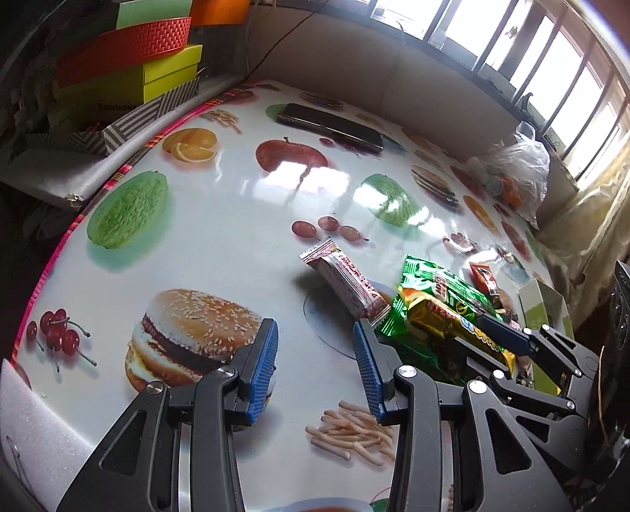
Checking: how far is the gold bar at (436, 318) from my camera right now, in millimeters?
about 147 millimeters
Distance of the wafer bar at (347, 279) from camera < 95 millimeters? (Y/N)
N
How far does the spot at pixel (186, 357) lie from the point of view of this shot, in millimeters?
about 122 millimeters
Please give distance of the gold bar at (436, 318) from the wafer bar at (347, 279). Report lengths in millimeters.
about 68 millimeters
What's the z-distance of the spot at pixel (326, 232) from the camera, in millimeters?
about 206 millimeters
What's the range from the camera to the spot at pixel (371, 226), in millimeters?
about 227 millimeters
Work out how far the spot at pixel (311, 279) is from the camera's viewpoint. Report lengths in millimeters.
about 176 millimeters
